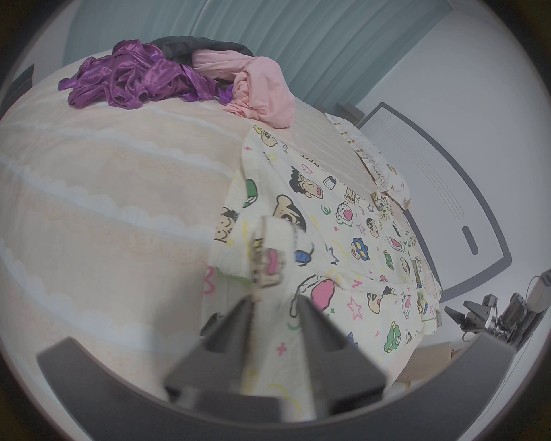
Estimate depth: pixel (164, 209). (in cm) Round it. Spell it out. ten centimetres
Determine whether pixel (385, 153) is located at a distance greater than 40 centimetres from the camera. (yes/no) yes
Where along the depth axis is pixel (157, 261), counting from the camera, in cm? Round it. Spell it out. eight centimetres
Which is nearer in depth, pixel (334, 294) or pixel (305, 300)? pixel (305, 300)
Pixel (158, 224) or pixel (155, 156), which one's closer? pixel (158, 224)
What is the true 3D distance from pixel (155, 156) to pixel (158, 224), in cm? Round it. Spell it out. eight centimetres
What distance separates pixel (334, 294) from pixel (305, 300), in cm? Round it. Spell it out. four centimetres
